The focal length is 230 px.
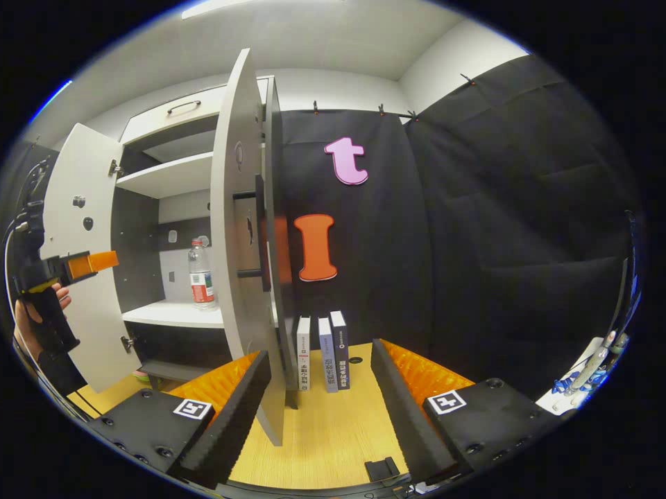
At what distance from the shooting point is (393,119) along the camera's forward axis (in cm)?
105.9

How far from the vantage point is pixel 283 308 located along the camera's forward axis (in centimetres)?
44.8

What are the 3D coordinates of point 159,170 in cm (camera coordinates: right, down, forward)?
(-45.9, -25.0, 42.6)

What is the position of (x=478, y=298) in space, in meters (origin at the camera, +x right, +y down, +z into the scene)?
(0.620, 0.226, 0.772)

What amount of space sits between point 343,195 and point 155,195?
2.621ft

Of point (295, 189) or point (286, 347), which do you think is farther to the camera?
point (295, 189)

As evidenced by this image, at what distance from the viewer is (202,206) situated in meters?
0.71

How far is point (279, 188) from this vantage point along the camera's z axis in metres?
0.59

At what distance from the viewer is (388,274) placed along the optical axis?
100.1 cm

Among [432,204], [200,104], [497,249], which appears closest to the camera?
[200,104]

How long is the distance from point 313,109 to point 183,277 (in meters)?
1.19

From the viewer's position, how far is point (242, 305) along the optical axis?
244 millimetres

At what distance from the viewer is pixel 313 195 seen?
0.97m

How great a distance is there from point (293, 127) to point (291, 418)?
4.473ft

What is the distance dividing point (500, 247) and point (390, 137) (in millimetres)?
835

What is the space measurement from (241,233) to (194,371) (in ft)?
1.86

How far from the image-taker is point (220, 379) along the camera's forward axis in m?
0.09

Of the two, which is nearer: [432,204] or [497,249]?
[497,249]

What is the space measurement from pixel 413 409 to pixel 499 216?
901 millimetres

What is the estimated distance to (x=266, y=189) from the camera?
441mm

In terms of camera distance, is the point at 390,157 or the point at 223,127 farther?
the point at 390,157

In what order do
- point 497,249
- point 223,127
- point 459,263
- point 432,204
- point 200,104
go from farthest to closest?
point 432,204, point 459,263, point 497,249, point 200,104, point 223,127

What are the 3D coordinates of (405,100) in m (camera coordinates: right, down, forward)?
(0.663, -1.459, 1.439)
